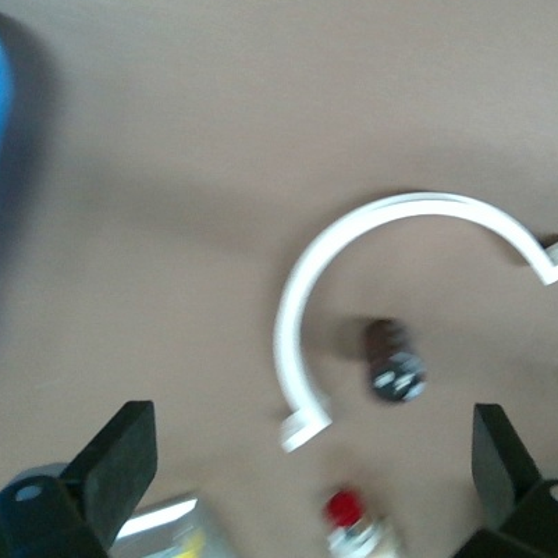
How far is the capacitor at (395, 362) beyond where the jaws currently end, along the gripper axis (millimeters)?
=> 110 mm
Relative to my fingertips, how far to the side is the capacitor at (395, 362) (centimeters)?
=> right: 3.4 cm
